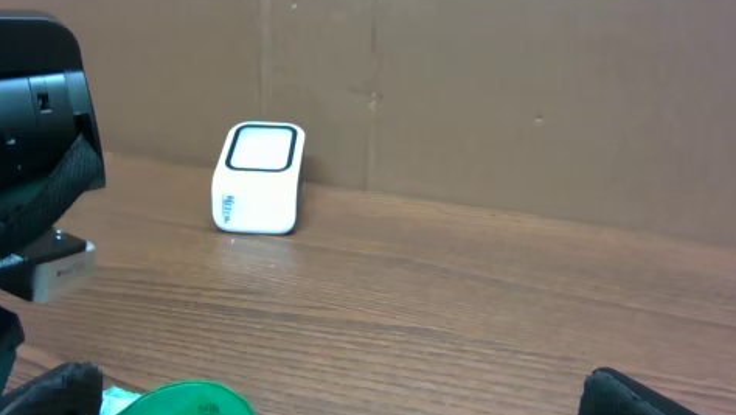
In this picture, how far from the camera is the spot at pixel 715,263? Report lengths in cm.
53.9
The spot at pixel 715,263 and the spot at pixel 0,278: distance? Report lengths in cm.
61.7
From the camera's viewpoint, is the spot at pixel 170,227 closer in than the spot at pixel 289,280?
no
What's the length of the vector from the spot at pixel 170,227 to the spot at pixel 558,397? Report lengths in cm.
40.9
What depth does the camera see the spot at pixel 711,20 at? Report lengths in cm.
49.4
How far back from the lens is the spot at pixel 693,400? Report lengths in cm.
35.7
